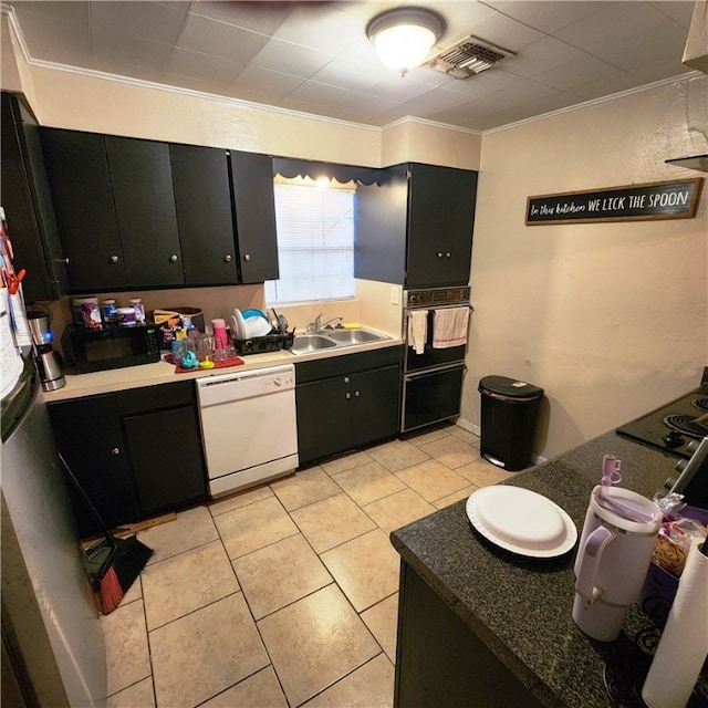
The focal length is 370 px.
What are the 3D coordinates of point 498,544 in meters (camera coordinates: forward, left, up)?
(0.90, -0.35, -0.46)

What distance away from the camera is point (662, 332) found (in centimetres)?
211

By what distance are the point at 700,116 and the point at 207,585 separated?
339 centimetres

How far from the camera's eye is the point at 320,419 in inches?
108

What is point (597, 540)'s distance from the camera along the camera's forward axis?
64 centimetres

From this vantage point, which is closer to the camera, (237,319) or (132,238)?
(132,238)

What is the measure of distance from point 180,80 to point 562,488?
2597mm

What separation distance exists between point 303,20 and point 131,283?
1.60 metres

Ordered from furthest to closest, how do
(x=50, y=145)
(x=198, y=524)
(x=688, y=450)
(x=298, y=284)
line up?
(x=298, y=284) → (x=198, y=524) → (x=50, y=145) → (x=688, y=450)

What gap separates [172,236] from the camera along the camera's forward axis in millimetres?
2244

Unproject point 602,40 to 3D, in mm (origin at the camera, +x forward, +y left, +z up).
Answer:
(1566, -1044, 1318)

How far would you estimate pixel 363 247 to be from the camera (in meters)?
3.24

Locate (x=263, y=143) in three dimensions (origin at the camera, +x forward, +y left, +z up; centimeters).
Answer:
(243, 59, 137)

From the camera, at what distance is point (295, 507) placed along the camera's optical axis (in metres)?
2.42

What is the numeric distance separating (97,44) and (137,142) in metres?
0.47

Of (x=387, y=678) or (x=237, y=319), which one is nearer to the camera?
(x=387, y=678)

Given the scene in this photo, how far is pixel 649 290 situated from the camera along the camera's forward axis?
2131 millimetres

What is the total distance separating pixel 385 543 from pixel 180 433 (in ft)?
4.46

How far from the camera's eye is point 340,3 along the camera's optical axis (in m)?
1.35

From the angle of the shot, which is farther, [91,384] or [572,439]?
[572,439]

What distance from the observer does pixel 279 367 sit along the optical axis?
2.44 m

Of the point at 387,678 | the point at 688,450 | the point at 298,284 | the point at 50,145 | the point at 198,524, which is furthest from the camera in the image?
the point at 298,284

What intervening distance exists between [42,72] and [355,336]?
8.03 feet
